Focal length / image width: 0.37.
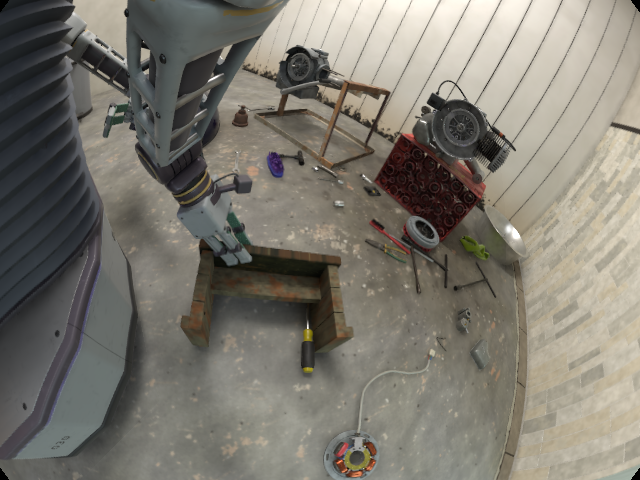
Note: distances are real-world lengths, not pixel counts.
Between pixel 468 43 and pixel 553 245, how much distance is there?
4.410 ft

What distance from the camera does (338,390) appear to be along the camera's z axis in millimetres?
447

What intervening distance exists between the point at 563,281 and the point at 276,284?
1301 mm

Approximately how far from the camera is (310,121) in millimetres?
1354

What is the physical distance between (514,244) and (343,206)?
1.217 metres

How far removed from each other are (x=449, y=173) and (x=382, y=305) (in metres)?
0.601

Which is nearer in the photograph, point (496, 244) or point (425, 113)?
point (425, 113)

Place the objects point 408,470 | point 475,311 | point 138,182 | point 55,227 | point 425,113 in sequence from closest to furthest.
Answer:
1. point 55,227
2. point 408,470
3. point 138,182
4. point 475,311
5. point 425,113

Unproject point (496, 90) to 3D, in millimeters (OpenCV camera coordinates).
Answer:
(1115, -944, 986)

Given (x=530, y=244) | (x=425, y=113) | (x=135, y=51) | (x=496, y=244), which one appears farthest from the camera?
(x=530, y=244)

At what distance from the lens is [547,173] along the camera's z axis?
1.016m

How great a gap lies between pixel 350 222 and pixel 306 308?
0.378 meters

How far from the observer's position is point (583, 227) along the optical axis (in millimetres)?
685

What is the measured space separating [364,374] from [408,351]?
0.155 metres

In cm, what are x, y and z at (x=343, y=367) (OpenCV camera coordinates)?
(5.4, 29.2, 48.8)

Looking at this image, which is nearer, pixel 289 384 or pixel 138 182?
pixel 289 384

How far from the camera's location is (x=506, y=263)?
1055mm

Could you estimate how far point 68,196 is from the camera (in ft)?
0.528

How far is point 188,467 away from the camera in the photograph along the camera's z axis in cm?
24.0

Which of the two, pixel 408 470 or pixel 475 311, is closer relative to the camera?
pixel 408 470

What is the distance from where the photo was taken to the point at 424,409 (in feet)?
1.503

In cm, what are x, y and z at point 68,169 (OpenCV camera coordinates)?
(-29.2, -8.2, 15.3)

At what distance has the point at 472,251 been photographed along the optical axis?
0.995 m
